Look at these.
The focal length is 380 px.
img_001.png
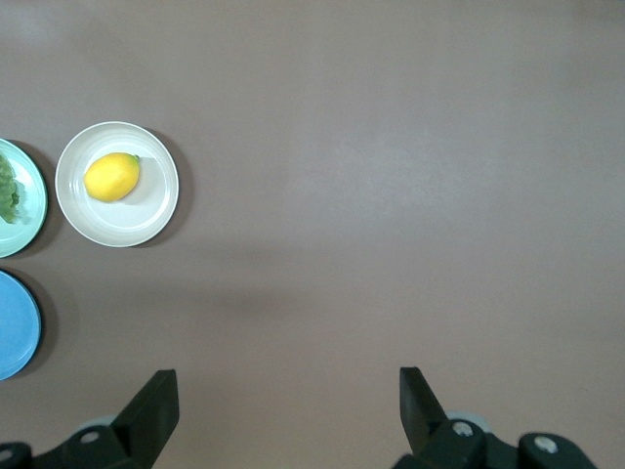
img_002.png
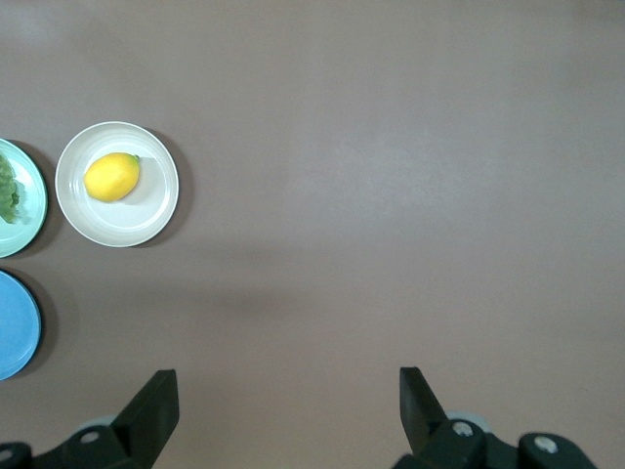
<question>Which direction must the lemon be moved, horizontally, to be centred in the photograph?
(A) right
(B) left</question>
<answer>(A)</answer>
